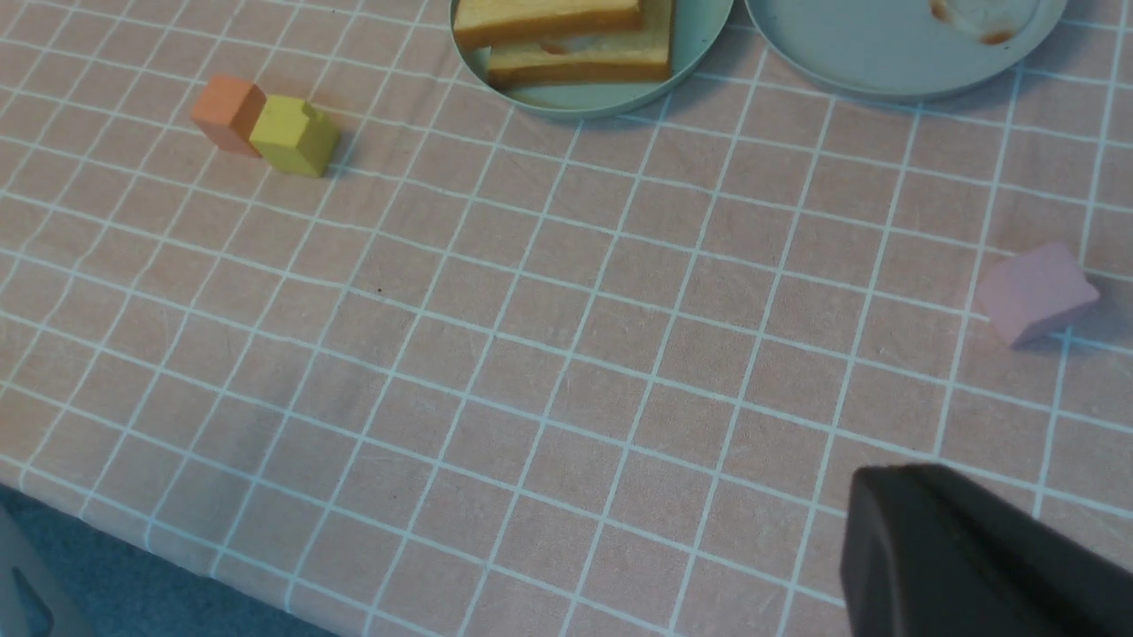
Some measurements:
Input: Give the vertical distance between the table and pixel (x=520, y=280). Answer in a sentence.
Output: It's 0.0 centimeters up.
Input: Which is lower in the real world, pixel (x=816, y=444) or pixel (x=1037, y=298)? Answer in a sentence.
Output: Pixel (x=816, y=444) is lower.
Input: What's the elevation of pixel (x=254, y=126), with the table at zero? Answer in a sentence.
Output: It's 2.1 centimeters up.
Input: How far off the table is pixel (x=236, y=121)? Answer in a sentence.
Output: It's 3.4 centimeters up.
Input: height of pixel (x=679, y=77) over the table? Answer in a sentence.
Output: It's 2.0 centimeters up.
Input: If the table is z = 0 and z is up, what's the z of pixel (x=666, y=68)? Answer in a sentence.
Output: Its height is 1.6 centimeters.
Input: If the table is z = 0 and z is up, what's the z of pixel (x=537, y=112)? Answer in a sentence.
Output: Its height is 1.5 centimeters.
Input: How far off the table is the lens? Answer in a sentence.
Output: The camera is at 41.1 centimeters.
